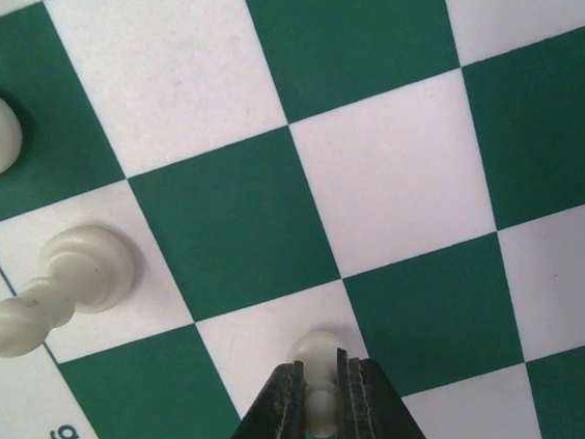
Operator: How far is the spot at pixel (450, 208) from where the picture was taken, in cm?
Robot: 9.7
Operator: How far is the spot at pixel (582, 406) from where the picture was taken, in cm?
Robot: 11.1
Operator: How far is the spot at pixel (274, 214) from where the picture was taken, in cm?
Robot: 10.0
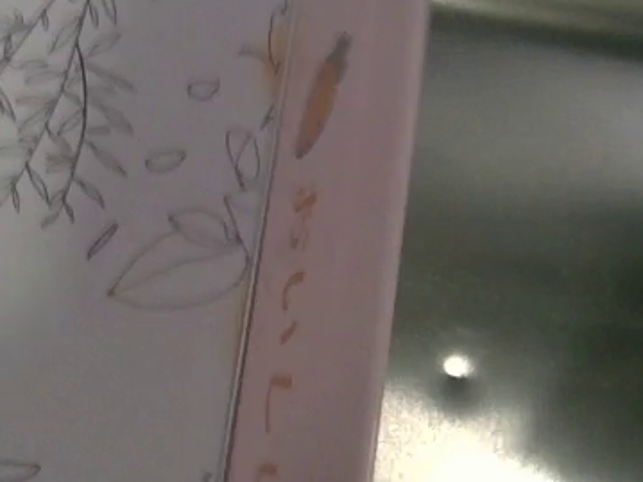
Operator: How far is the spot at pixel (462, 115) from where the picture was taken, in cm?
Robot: 15.7
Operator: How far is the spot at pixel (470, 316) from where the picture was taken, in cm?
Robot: 15.2
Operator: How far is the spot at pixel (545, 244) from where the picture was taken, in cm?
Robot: 15.9
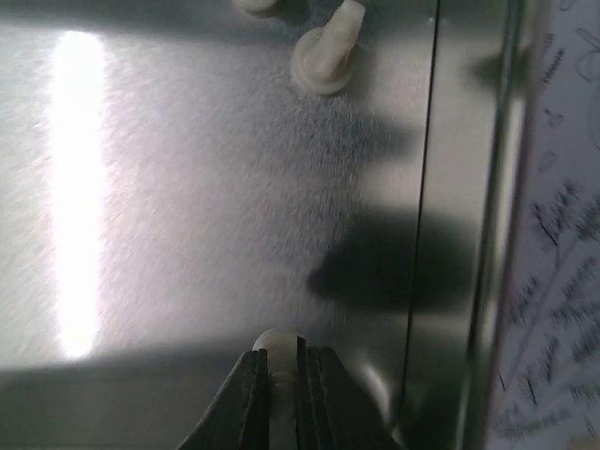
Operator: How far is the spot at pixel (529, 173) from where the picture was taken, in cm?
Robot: 13.4
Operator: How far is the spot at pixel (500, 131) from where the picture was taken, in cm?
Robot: 13.0
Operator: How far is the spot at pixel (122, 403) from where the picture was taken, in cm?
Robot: 13.8
